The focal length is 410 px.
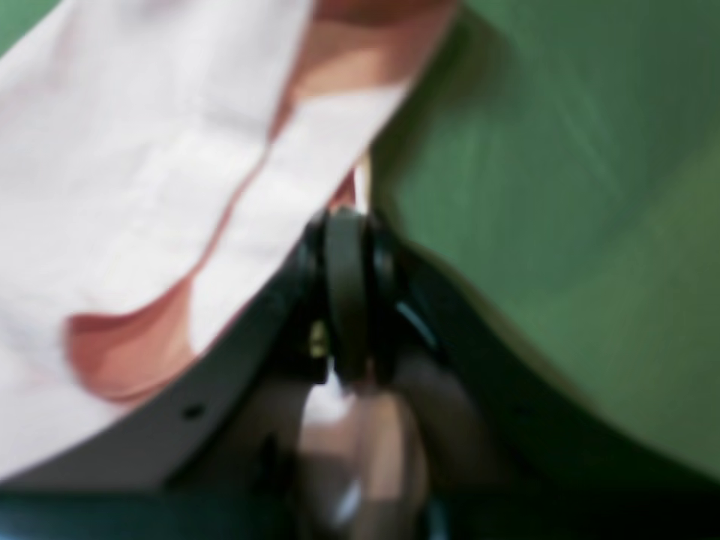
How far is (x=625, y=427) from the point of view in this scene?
0.338 ft

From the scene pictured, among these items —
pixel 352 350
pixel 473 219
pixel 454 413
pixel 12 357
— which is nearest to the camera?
pixel 454 413

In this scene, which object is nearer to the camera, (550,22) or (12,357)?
(550,22)

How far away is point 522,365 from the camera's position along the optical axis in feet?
0.222

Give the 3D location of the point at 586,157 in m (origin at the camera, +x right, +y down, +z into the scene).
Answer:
(0.061, -0.030, 0.109)

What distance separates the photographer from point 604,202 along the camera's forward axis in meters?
0.107

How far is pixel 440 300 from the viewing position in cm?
8.3

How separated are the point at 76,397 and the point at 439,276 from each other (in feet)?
0.416

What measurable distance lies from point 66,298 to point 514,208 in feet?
0.484

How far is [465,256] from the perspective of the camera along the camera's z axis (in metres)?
0.115

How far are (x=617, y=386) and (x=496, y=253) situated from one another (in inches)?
1.78

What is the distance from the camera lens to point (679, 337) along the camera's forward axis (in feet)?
0.333

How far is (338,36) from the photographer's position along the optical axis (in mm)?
123

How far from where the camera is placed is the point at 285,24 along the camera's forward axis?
12.3 cm

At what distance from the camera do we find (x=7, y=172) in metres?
0.150

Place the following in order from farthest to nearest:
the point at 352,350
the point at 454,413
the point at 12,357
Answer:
the point at 12,357, the point at 352,350, the point at 454,413

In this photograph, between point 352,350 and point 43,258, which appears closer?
point 352,350

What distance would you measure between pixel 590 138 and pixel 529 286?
4.3 centimetres

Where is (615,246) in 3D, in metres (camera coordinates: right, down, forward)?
(0.066, -0.006, 0.106)

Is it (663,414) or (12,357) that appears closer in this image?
(663,414)

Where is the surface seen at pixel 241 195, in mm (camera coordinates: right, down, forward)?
(-37, -23, 127)

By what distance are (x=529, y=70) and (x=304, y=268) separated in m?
0.084

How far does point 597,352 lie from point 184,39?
15.4 centimetres
